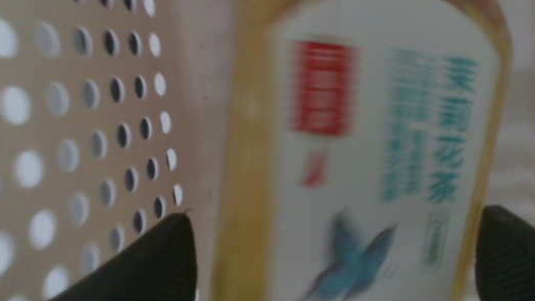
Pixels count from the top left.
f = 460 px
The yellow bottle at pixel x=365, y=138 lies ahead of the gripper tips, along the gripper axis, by 9 mm.
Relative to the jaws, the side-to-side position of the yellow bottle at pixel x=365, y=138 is 8 mm to the right.
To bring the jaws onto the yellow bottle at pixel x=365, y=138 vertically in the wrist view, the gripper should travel 27 mm up.
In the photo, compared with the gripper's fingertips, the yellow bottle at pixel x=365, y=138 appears higher.
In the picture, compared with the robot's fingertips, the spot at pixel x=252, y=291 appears lower.
